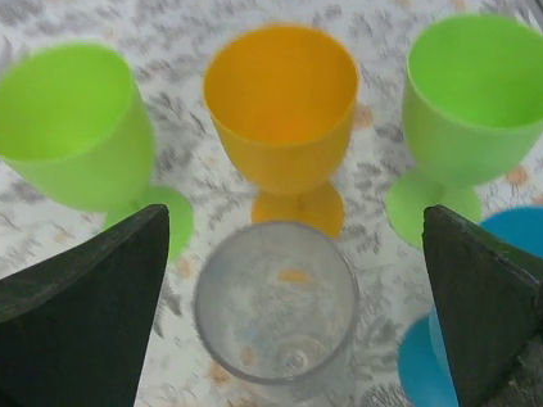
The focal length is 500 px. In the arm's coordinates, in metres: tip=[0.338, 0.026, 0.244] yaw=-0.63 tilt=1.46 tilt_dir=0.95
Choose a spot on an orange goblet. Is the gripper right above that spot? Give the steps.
Orange goblet: at (280, 85)
Spot straight below the gripper: (321, 372)
Error right in the picture ≈ -0.018 m
Error up in the picture ≈ 0.143 m
Picture right, in the arm's axes = (cos(yaw), sin(yaw)) = (cos(-0.63), sin(-0.63)) = (0.808, -0.589)
Picture up, in the arm's axes = (-sin(yaw), cos(yaw)) = (0.589, 0.808)
Move = error right · picture right + error up · picture up = -0.018 · (0.808, -0.589) + 0.143 · (0.589, 0.808) = (0.070, 0.126) m
Target = tip + move = (0.338, 0.026) + (0.070, 0.126) = (0.408, 0.152) m
Length of the move = √(0.070² + 0.126²) = 0.144 m
Lined up (within 0.02 m)? 0.144 ≥ 0.02, so no
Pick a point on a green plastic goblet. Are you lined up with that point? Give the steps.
Green plastic goblet: at (63, 117)
Spot straight below the gripper: (321, 372)
Error right in the picture ≈ -0.156 m
Error up in the picture ≈ 0.127 m
Picture right, in the arm's axes = (cos(yaw), sin(yaw)) = (cos(-0.63), sin(-0.63)) = (0.808, -0.589)
Picture up, in the arm's axes = (-sin(yaw), cos(yaw)) = (0.589, 0.808)
Move = error right · picture right + error up · picture up = -0.156 · (0.808, -0.589) + 0.127 · (0.589, 0.808) = (-0.051, 0.195) m
Target = tip + move = (0.338, 0.026) + (-0.051, 0.195) = (0.287, 0.221) m
Length of the move = √((-0.051)² + 0.195²) = 0.202 m
Lined up (within 0.02 m)? 0.202 ≥ 0.02, so no
